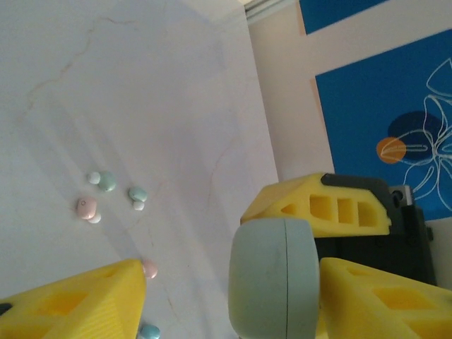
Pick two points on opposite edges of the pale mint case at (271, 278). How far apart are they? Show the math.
Real span ≈ 2.8 cm
Edges: (229, 278), (318, 278)
Span in the image = 318 - 229 = 89 px
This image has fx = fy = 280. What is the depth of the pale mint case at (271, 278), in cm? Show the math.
Depth = focal length × real span / span in the image = 280 × 2.8 / 89 = 8.8 cm
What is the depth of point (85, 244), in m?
0.261
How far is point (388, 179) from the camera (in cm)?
65.5
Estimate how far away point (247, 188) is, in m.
0.559
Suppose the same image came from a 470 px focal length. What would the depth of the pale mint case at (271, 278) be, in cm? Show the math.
Depth = focal length × real span / span in the image = 470 × 2.8 / 89 = 14.8 cm
